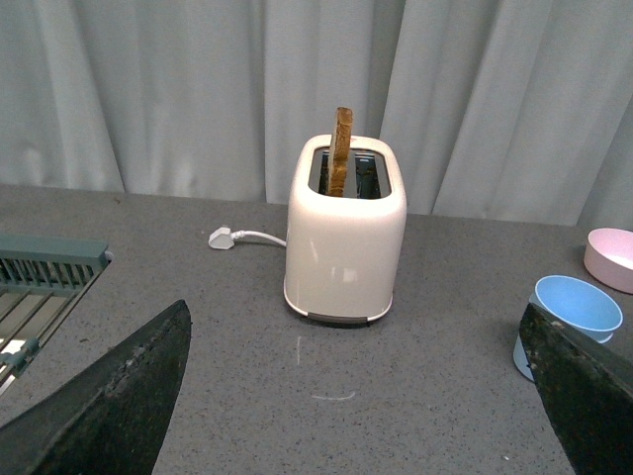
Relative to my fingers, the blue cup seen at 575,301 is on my right.
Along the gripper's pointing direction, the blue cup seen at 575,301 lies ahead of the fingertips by 0.26 meters.
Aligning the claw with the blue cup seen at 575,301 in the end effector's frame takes 0.27 meters right and 0.20 meters down.
